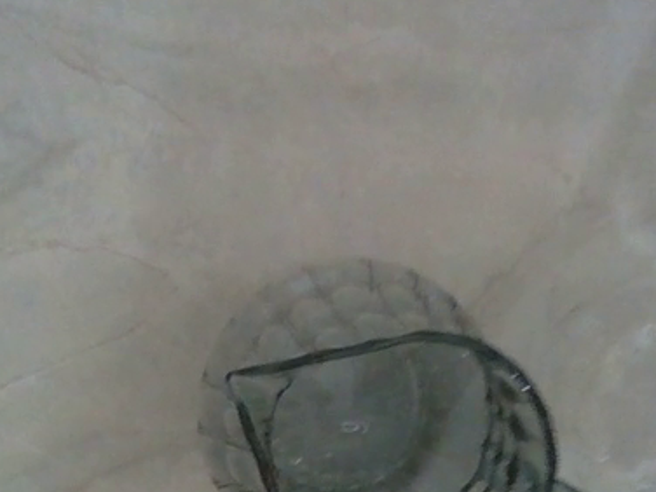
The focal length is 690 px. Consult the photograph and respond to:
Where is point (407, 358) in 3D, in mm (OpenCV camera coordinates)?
(31, 44, 266)

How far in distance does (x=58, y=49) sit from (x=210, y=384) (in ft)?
0.422

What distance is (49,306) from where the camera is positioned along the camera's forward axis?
0.240 meters

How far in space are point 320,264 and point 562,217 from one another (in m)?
0.102

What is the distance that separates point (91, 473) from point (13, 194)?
0.338 feet

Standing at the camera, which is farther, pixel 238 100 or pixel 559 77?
pixel 559 77

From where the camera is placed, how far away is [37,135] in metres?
0.240

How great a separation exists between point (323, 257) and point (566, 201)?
103 mm

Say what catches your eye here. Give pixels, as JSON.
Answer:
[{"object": "ribbed glass pitcher", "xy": [379, 461]}]

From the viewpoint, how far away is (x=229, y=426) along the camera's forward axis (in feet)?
0.828

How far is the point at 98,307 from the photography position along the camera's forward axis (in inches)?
9.58

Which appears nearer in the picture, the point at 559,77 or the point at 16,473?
the point at 16,473

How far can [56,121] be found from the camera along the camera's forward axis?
0.791 ft

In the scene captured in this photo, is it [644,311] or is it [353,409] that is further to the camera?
[644,311]

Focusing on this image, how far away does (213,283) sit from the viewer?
252mm

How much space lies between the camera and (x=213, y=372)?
0.825 feet

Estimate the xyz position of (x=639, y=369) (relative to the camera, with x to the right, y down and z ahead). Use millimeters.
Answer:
(133, 52, 288)

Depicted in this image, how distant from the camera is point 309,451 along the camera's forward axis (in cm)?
25.9
